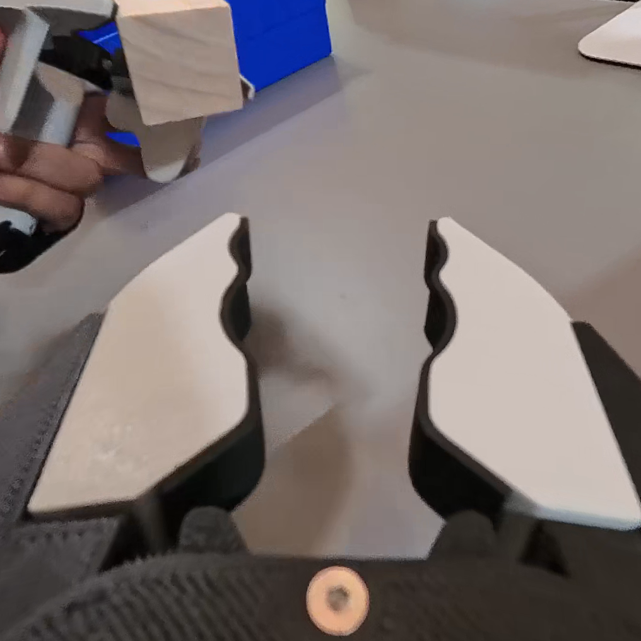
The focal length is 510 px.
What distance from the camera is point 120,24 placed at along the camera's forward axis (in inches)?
6.30

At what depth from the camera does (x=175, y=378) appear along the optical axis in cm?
8.3

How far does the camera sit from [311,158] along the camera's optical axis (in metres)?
0.377

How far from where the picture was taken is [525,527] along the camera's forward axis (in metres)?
0.067

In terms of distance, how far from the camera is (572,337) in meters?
0.090

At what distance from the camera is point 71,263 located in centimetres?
36.8

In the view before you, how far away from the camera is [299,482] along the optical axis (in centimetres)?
21.7

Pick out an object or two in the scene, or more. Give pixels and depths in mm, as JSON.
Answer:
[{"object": "blue bin", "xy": [279, 11], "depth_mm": 443}, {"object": "table", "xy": [554, 168], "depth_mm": 296}, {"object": "cube", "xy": [181, 63], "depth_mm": 174}]

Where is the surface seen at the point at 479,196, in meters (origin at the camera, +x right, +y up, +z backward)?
(0.097, 0.078, -0.298)

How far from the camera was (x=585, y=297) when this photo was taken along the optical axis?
233 mm

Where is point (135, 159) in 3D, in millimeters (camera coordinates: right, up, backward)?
(-100, 90, -269)
